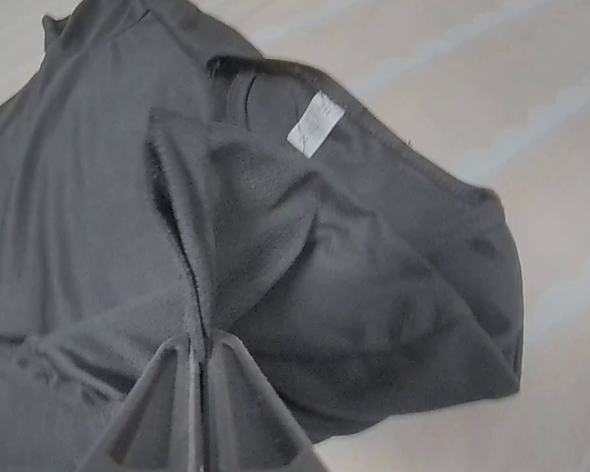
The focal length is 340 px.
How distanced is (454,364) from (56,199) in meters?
0.240

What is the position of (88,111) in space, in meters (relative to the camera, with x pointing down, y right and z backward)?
(-0.094, -0.158, -0.215)

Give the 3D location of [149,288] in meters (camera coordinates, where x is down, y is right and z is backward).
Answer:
(0.029, -0.072, -0.162)

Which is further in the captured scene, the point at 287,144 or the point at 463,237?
the point at 287,144

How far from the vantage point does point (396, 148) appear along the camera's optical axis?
0.581 ft

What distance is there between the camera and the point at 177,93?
0.666ft

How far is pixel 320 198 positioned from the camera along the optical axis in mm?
157

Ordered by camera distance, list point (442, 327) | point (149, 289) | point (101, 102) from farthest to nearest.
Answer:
point (101, 102) → point (149, 289) → point (442, 327)

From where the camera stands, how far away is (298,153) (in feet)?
0.594

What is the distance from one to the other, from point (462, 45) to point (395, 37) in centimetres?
4.4

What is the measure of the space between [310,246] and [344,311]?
31mm

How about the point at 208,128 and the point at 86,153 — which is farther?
the point at 86,153

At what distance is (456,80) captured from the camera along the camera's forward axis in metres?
0.186

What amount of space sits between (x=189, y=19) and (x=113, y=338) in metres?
0.221

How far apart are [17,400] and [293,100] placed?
237 millimetres

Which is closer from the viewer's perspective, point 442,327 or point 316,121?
point 442,327

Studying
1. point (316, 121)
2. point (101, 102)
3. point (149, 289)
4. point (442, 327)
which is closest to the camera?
point (442, 327)

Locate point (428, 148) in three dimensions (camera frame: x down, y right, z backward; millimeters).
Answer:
(-43, 72, -176)

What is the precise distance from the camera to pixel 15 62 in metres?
0.273

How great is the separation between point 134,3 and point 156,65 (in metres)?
0.110

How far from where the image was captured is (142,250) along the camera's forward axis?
6.71 inches

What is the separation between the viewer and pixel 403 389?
0.420 ft

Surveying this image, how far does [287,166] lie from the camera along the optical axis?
0.160 m
